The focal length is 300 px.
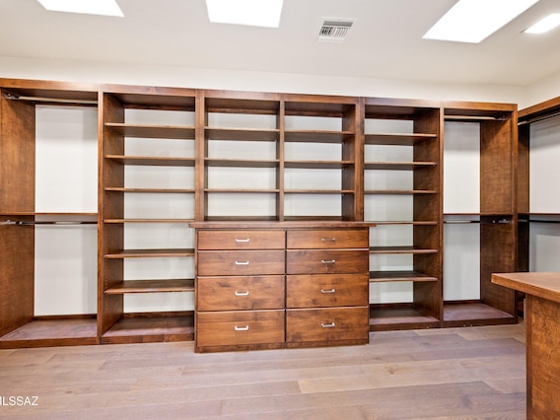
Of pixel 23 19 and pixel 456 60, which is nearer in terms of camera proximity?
pixel 23 19

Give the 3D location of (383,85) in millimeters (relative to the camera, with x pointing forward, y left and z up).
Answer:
(3261, -1101, 1338)

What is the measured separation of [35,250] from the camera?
278 centimetres

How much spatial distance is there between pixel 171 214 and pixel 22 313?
157cm

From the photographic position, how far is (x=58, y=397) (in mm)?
1777

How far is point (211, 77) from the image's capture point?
2986mm

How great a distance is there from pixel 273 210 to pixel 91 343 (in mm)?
1980

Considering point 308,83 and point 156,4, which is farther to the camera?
point 308,83

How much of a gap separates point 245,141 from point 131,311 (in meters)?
2.05

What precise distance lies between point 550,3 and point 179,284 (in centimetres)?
353

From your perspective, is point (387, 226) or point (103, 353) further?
point (387, 226)

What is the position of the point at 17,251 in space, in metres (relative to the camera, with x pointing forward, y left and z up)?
(2.55, 2.32, -0.37)

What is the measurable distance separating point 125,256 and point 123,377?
90 centimetres

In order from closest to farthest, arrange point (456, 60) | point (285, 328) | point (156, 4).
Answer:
point (156, 4), point (285, 328), point (456, 60)

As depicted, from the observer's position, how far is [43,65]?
274 centimetres

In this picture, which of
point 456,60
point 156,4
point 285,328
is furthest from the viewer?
point 456,60

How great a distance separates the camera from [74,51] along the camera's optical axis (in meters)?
2.62

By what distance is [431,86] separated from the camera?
3.35 m

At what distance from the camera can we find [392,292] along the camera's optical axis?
3327 millimetres

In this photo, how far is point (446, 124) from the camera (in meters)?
3.40

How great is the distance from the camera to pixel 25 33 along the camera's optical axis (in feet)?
7.59

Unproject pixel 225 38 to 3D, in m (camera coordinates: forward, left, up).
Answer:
(2.43, 0.45, 1.40)

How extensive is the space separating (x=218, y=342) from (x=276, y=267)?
0.75 metres
